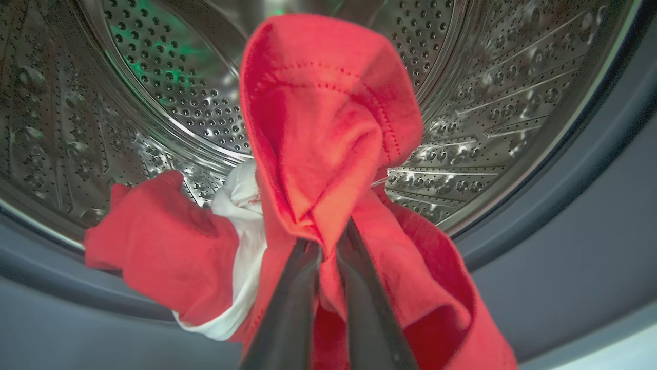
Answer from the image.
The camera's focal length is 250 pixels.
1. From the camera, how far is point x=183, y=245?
~15.1cm
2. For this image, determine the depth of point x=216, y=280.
~15.2cm
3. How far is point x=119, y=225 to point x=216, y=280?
~6.9cm
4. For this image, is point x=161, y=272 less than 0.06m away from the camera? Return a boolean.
false
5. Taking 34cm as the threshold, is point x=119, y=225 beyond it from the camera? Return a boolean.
false
